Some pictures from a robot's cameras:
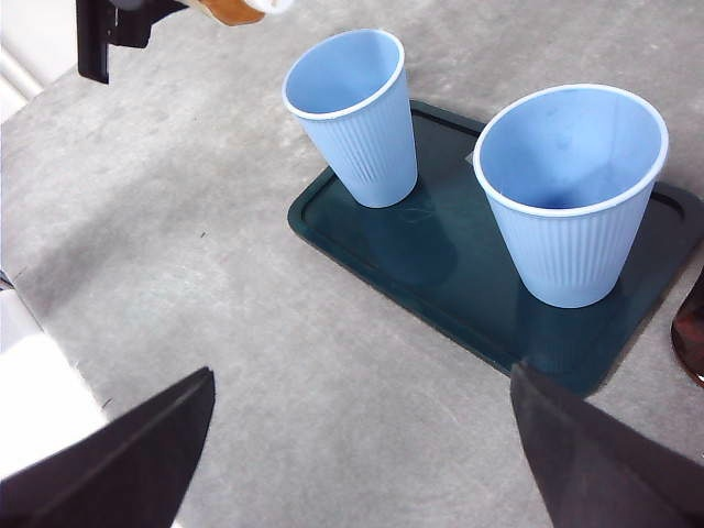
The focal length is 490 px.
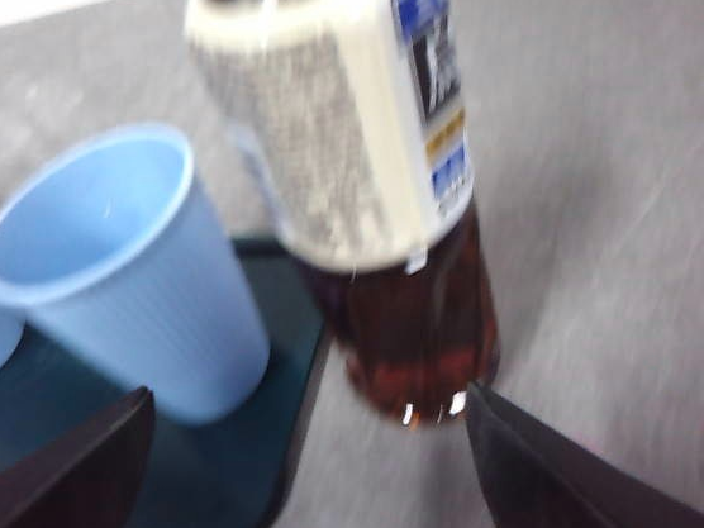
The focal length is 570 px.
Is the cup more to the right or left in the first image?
Right.
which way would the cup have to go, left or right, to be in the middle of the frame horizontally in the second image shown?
Right.
